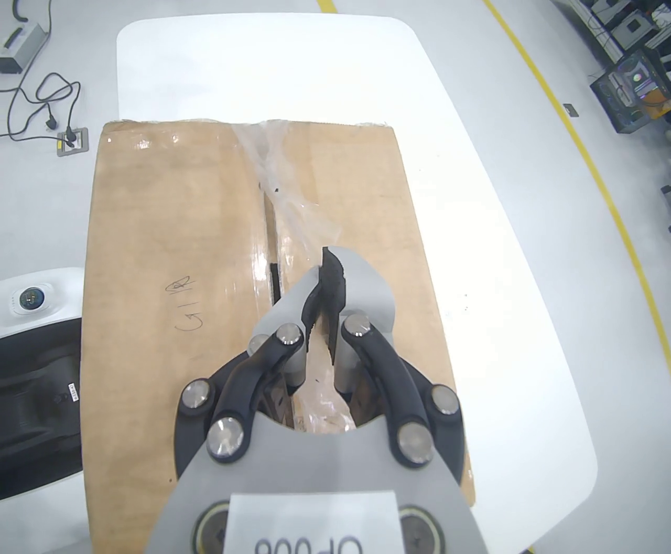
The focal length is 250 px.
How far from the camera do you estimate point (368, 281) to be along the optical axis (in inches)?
3.79

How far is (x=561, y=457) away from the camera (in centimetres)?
35.8

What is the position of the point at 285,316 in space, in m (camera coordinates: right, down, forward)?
(-0.015, 0.017, 0.096)

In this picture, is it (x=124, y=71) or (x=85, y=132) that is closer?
(x=124, y=71)

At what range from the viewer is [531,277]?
16.62 inches

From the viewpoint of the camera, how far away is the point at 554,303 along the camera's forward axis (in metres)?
1.208

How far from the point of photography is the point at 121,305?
6.16 inches

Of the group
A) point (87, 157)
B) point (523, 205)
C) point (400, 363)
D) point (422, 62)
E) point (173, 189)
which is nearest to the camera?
point (400, 363)

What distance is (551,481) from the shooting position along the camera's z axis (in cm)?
34.7

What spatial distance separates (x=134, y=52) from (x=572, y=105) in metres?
2.632

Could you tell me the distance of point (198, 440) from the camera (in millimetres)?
61

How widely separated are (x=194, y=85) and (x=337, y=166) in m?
0.356

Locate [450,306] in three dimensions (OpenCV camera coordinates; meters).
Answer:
(0.194, 0.055, 0.382)

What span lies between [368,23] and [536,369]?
0.746m

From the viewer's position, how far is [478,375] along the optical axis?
365 mm

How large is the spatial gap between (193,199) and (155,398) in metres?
0.133

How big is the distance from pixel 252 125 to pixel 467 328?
1.281 ft

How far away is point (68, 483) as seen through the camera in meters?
0.436

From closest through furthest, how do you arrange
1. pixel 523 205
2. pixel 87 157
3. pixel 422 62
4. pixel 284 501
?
pixel 284 501, pixel 422 62, pixel 87 157, pixel 523 205

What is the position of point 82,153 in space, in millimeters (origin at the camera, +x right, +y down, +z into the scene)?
(-934, -456, 910)

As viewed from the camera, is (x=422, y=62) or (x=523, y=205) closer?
(x=422, y=62)

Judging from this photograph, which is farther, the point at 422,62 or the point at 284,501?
the point at 422,62
